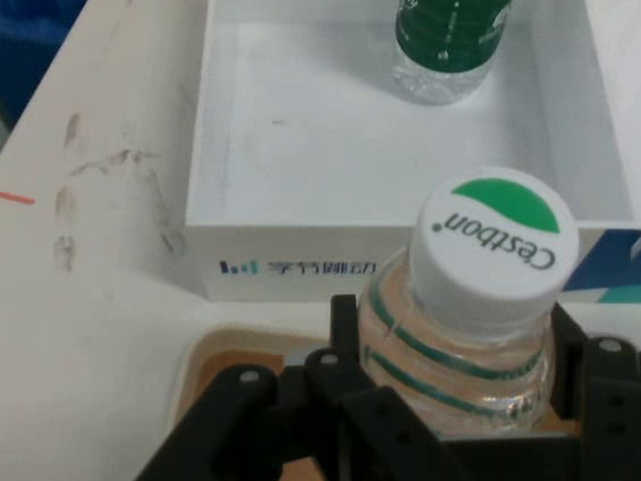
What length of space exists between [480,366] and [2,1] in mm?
522

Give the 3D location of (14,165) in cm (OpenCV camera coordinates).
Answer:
(-17.8, -4.4, 40.4)

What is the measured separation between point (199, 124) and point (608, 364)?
8.74 inches

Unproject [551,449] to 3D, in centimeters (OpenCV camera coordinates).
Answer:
(3.8, 3.5, 11.4)

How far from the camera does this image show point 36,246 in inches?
14.96

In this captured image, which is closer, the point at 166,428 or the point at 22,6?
the point at 166,428

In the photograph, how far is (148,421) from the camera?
334mm

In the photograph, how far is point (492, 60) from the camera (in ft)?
1.327

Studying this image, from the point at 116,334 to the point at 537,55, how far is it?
30.1cm

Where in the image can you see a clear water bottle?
(462, 326)

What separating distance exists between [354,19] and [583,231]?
22.8 cm

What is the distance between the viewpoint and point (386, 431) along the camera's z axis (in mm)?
110

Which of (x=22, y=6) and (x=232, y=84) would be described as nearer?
(x=232, y=84)

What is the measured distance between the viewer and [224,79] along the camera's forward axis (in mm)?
385

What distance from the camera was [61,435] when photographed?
13.03 inches

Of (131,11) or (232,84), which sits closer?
(232,84)

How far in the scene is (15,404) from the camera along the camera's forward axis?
338 millimetres

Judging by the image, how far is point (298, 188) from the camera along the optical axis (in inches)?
15.41
